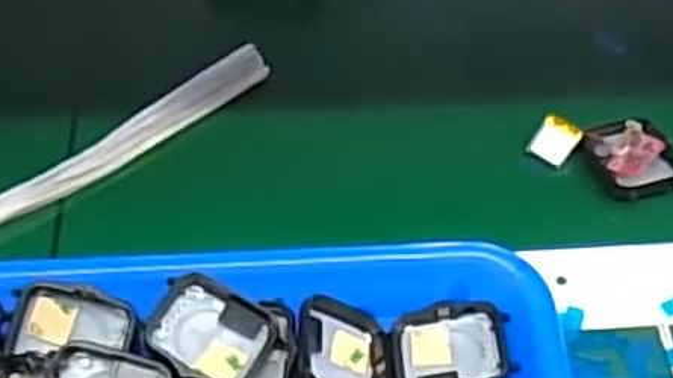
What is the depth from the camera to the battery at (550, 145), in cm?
44.0
